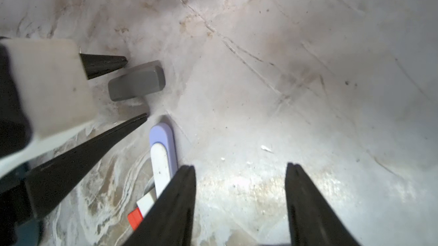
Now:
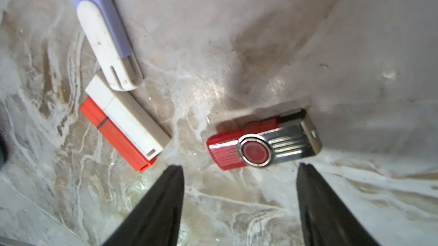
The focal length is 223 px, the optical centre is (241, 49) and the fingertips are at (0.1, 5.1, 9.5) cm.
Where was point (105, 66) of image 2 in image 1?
[159, 189]
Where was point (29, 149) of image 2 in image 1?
[63, 241]
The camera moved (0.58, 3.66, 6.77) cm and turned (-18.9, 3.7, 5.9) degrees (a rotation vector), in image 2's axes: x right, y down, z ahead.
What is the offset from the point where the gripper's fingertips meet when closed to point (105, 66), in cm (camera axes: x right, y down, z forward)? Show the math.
Same point in image 1: (159, 189)
Lens distortion: small
Without the rotation = (159, 189) rotated by (18.9, -3.7, -5.9) degrees = (164, 110)
Shift in x = 164 - 105 = 59 px
Pixels from centre = 164 - 241 = -77 px
Depth = (focal length * move right - pixels from centre * move ahead) / shift = (223 * 0.58 - (-77) * 6.77) / 59 = (129.34 - (-521.29)) / 59 = 650.63 / 59 = 11.0 cm
Right of the camera = (x - centre x) * depth / focal length = (105 - 241) * 11.0 / 223 = -6.7 cm
Down from the camera = (y - centre y) * depth / focal length = (66 - 49) * 11.0 / 223 = 0.8 cm
From the fingertips = (right, down, depth) - fingertips = (-6.7, 0.8, 11.0) - (0.1, 5.1, 9.5) = (-6.8, -4.3, 1.5) cm
Would the fingertips close on that exact spot? no
